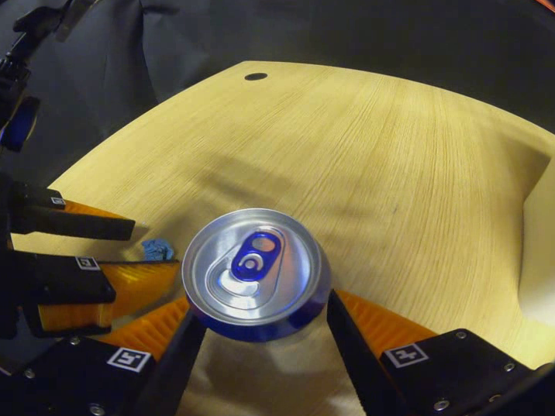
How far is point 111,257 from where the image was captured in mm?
233

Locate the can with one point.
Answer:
(253, 272)

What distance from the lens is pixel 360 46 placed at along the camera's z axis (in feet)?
1.326

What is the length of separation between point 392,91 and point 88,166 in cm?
59.7

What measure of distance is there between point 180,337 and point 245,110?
15.69 inches

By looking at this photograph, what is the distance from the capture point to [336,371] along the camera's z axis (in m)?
0.146

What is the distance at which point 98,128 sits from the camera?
584 millimetres

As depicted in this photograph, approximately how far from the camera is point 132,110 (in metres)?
0.639

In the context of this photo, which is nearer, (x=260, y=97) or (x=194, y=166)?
(x=194, y=166)

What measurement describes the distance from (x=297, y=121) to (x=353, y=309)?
0.316m

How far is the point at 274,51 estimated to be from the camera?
0.534 meters

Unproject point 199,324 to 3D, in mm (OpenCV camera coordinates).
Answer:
(-44, 78, 125)

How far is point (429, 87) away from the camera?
0.400 metres

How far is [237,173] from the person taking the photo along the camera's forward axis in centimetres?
29.6

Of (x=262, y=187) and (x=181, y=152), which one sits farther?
(x=181, y=152)

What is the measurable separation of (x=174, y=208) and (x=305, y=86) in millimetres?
367

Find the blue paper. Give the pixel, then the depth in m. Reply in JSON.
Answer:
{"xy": [157, 249], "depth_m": 0.232}

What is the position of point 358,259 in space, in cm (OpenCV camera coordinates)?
(7.3, 5.3, 21.1)
